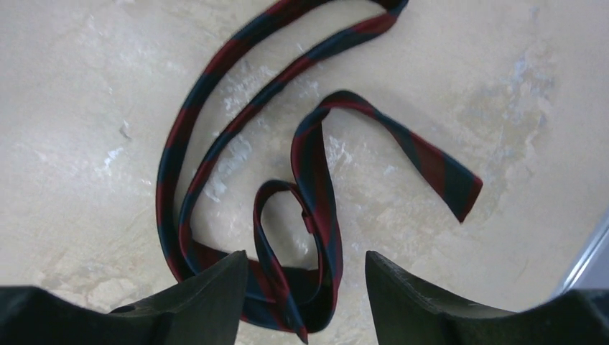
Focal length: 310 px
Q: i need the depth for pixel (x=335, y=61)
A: 25.2 centimetres.
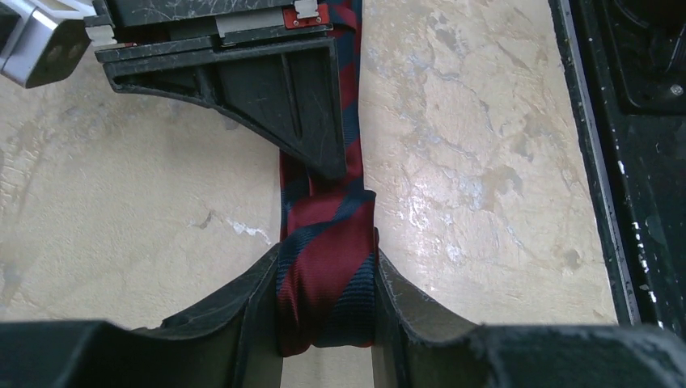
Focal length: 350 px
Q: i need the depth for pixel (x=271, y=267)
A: 11.3 centimetres.
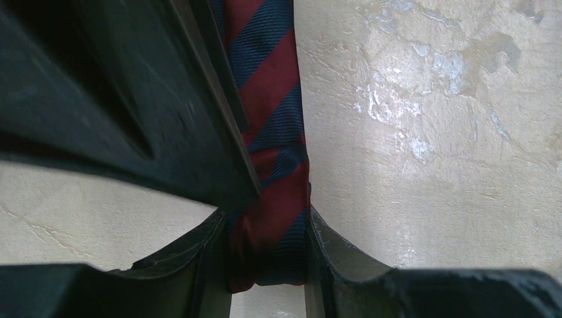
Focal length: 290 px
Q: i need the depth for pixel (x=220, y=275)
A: 9.4 centimetres.
